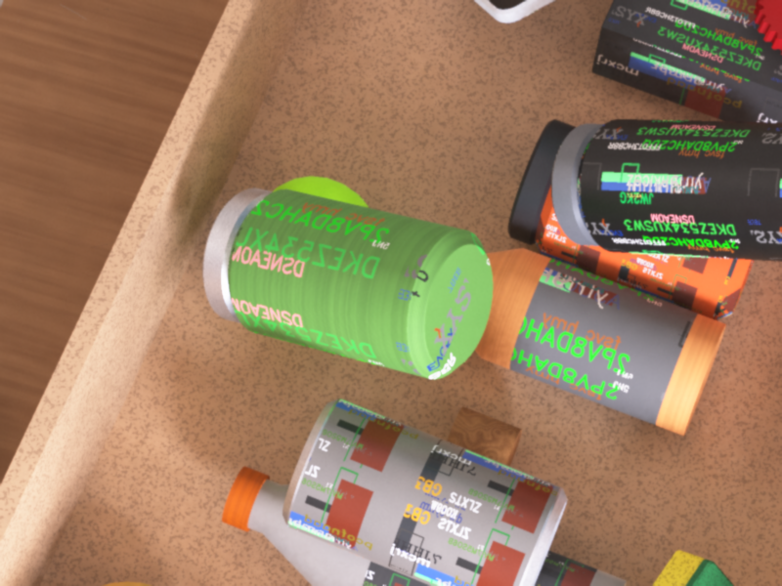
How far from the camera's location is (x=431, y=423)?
4.968 feet

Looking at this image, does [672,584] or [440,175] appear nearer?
[672,584]

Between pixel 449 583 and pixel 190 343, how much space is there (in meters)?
0.228

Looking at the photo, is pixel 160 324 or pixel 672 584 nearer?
pixel 672 584

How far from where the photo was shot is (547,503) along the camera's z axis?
1.373 meters

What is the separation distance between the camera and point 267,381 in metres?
1.523

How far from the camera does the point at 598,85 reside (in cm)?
157.9

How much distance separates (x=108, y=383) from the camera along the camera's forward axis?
4.815 ft

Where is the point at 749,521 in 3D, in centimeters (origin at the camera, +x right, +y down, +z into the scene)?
(18.1, 11.5, 149.5)

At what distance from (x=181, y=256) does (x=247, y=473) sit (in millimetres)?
130

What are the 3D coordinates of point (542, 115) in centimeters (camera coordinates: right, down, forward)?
(8.0, -9.4, 157.3)

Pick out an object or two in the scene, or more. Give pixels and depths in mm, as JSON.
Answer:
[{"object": "jar", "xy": [349, 280], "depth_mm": 1378}, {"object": "bottle", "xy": [598, 338], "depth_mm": 1467}]

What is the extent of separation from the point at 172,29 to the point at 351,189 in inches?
6.29

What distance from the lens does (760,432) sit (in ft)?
4.958

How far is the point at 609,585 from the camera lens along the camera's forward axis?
56.26 inches

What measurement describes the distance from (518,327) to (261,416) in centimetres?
14.4

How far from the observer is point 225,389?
1522 millimetres
